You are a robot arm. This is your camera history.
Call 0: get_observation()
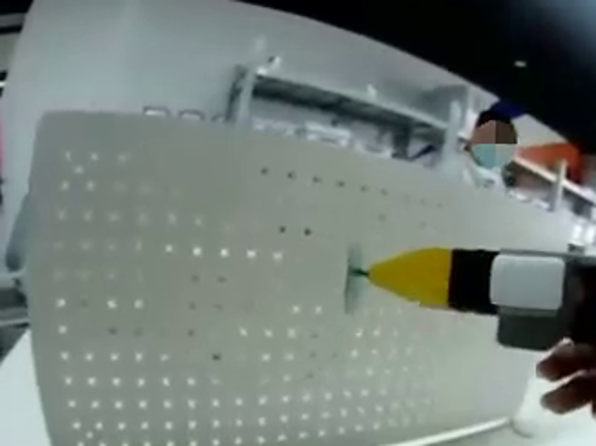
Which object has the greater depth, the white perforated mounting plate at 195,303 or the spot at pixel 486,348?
The spot at pixel 486,348, by depth.

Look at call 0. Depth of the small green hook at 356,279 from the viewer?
I'd say 401 millimeters.

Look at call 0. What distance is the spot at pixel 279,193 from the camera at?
Estimated at 365 millimeters.

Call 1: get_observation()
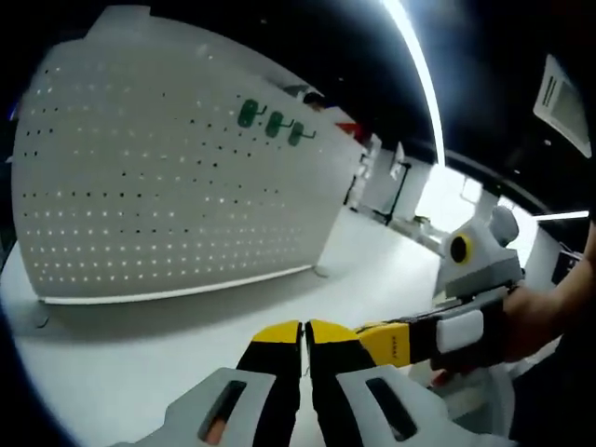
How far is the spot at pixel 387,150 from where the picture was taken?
Maybe 4813 millimeters.

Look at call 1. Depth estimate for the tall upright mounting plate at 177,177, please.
It's roughly 218 millimeters from the lens.

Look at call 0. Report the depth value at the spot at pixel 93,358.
319 millimeters from the camera.

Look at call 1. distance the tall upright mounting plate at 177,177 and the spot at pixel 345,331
approx 255 millimeters

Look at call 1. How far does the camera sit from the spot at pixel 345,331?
About 83 millimeters.

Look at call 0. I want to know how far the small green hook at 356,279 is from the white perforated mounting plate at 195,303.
That's roughly 166 millimeters.

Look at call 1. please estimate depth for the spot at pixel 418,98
About 2510 millimeters.

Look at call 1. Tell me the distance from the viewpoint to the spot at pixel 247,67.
2111 millimeters or so.

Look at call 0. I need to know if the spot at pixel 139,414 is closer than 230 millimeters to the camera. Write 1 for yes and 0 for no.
0

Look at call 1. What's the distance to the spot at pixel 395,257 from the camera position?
About 967 millimeters from the camera.

